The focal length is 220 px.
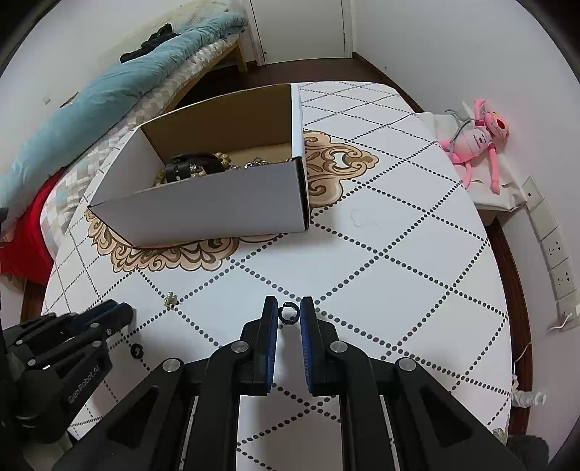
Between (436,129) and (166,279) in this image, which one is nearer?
(166,279)

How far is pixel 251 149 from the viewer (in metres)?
0.22

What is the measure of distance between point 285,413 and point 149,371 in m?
0.11

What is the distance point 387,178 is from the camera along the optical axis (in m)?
0.18

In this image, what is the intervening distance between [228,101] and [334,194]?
0.13 metres

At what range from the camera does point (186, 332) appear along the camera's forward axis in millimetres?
143

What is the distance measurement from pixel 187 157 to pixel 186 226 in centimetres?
5.6

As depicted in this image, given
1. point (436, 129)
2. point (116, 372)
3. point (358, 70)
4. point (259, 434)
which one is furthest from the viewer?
point (358, 70)

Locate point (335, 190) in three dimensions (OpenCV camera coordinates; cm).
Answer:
(4.0, -4.8, 18.4)

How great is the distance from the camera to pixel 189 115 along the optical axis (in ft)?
0.60

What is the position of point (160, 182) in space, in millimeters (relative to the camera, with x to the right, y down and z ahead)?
(-147, -74, 219)

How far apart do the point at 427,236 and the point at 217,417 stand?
17.6 centimetres

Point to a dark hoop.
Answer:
[289, 313]

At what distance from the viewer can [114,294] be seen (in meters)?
0.17

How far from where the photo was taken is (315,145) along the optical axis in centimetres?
21.7

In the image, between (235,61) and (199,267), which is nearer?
(199,267)

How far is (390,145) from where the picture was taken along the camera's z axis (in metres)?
0.21

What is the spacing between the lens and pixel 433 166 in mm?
185
